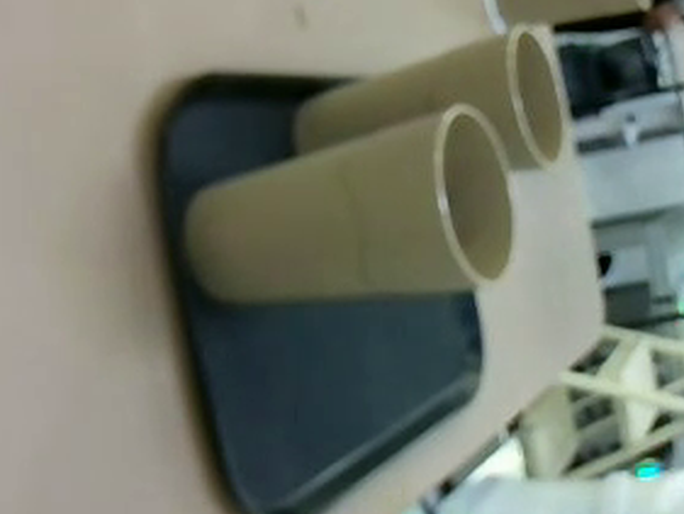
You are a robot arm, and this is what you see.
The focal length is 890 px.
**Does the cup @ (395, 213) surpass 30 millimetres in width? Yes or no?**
yes

